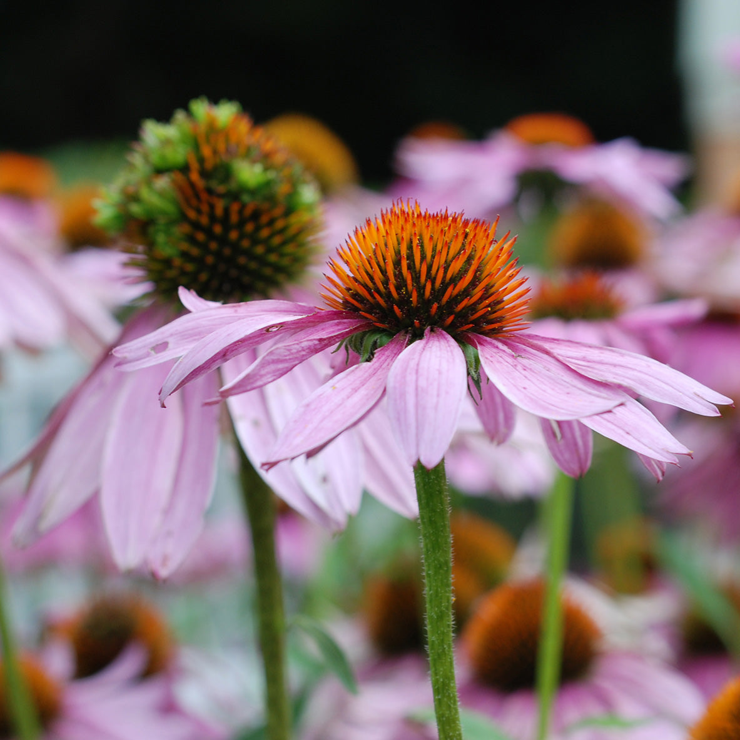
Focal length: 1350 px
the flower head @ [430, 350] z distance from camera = 20.7 centimetres
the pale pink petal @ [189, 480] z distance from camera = 25.2 centimetres
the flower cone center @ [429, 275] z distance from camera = 22.5 centimetres
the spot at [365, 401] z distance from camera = 19.9 centimetres
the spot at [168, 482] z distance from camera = 25.2 centimetres
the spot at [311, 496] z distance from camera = 23.9 centimetres
